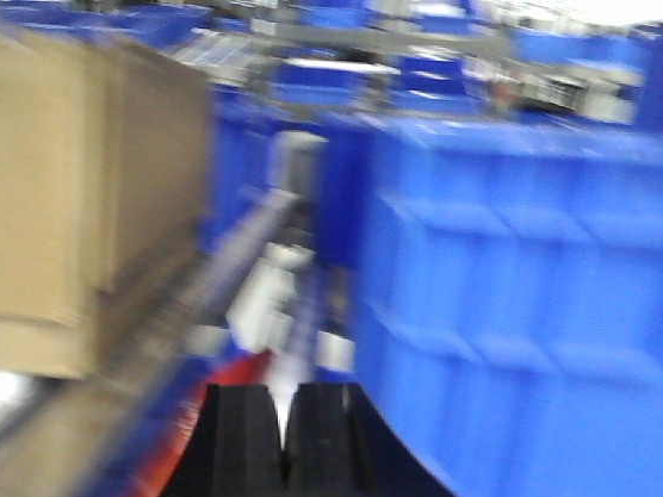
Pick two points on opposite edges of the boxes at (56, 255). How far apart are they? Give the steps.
Actual size ≈ 19.0 cm
Endpoints: (56, 38), (56, 376)
Size in the image = 376 − 38 = 338 px
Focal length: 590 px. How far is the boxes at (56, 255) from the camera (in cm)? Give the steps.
Distance = focal length × actual size / size in the image = 590 × 19.0 / 338 = 33.2 cm
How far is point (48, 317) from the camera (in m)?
0.35
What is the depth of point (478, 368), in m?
0.24
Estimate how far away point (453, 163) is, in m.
0.22
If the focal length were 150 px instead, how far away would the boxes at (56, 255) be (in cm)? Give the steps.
Distance = focal length × actual size / size in the image = 150 × 19.0 / 338 = 8.4 cm
